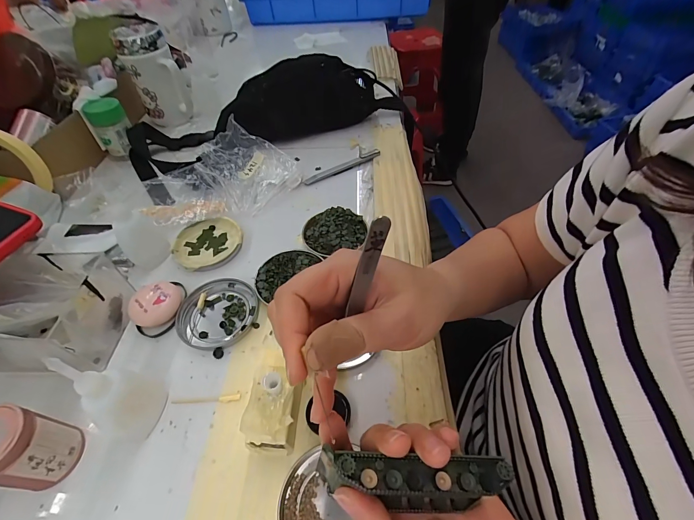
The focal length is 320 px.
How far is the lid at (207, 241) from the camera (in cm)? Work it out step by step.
Edges: (173, 256), (242, 231)
True size across the view ≈ 8.9 cm
Apparent size = √((242 - 173)² + (256 - 231)²) = 73 px
Distance = focal length × true size / apparent size = 320 × 8.9 / 73 = 39.0 cm
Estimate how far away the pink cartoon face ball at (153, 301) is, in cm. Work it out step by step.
Edges: (128, 304), (180, 303)
True size across the view ≈ 5.3 cm
Apparent size = √((180 - 128)² + (304 - 303)²) = 52 px
Distance = focal length × true size / apparent size = 320 × 5.3 / 52 = 32.6 cm
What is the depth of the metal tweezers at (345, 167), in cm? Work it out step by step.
Edges: (303, 183), (380, 152)
True size across the view ≈ 12.4 cm
Apparent size = √((380 - 303)² + (183 - 152)²) = 83 px
Distance = focal length × true size / apparent size = 320 × 12.4 / 83 = 47.8 cm
